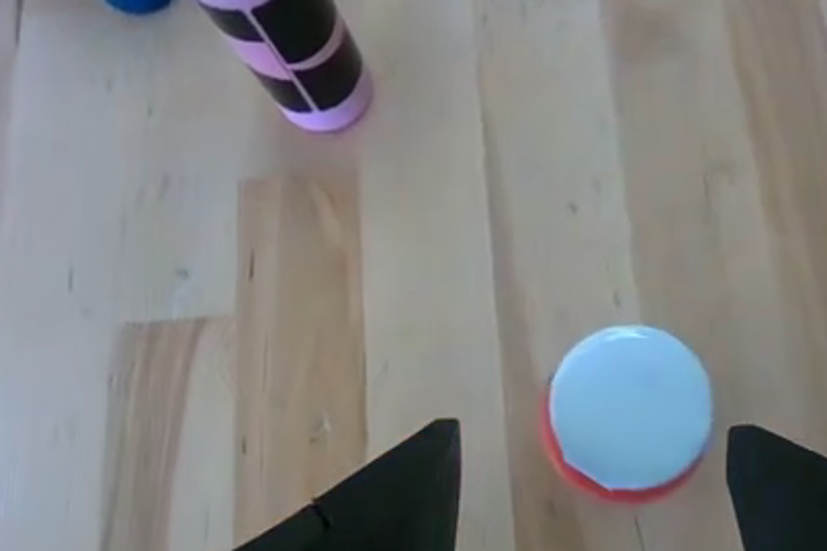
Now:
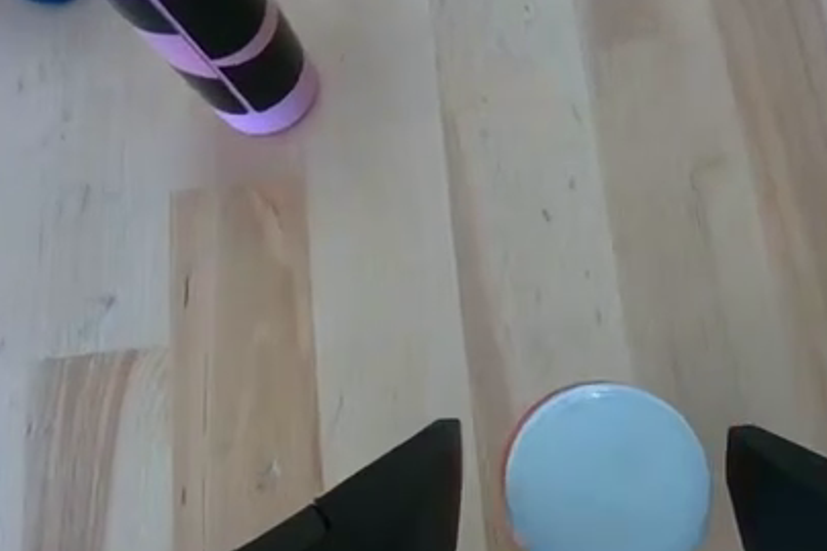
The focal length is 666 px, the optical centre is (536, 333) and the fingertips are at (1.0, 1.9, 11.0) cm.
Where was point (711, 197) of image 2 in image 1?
[721, 197]
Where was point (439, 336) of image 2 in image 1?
[473, 314]
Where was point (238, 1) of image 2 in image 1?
[313, 14]
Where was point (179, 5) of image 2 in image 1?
[266, 17]
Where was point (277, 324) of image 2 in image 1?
[331, 299]
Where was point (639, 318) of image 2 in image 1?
[653, 304]
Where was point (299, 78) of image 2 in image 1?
[358, 82]
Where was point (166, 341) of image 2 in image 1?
[232, 310]
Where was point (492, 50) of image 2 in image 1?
[527, 62]
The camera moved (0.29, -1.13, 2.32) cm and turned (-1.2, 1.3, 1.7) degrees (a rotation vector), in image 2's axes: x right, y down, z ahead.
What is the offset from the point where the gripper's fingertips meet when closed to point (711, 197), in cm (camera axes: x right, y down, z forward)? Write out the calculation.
Match in image 1: (721, 197)
Lens distortion: small
Without the rotation = (721, 197) rotated by (1.2, -1.3, -1.7) degrees = (701, 178)
Disparity in y = 178 - 197 = -19 px
Pixels from centre = 178 - 333 = -155 px
Depth = (focal length × move down - pixels from centre × move ahead) / disparity = (666 × (-1.13) - (-155) × 2.32) / (-19) = (-752.58 - (-359.6)) / (-19) = -392.98 / (-19) = 20.7 cm
Right of the camera = (x - centre x) × depth / focal length = (711 - 536) × 20.7 / 666 = 5.4 cm
Down from the camera = (y - centre y) × depth / focal length = (197 - 333) × 20.7 / 666 = -4.2 cm
From the fingertips = (right, down, depth) - fingertips = (5.4, -4.2, 20.7) - (1.0, 1.9, 11.0) = (4.4, -6.1, 9.7) cm
Between the fingers? no
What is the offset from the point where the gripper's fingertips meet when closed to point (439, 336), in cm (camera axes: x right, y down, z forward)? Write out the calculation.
Match in image 1: (473, 314)
Lens distortion: small
Without the rotation = (473, 314) rotated by (1.2, -1.3, -1.7) degrees = (457, 302)
Disparity in y = 302 - 336 = -34 px
Pixels from centre = 302 - 333 = -31 px
Depth = (focal length × move down - pixels from centre × move ahead) / disparity = (666 × (-1.13) - (-31) × 2.32) / (-34) = (-752.58 - (-71.92)) / (-34) = -680.66 / (-34) = 20.0 cm
Right of the camera = (x - centre x) × depth / focal length = (439 - 536) × 20.0 / 666 = -2.9 cm
Down from the camera = (y - centre y) × depth / focal length = (336 - 333) × 20.0 / 666 = 0.1 cm
From the fingertips = (right, down, depth) - fingertips = (-2.9, 0.1, 20.0) - (1.0, 1.9, 11.0) = (-3.9, -1.8, 9.0) cm
Between the fingers? no
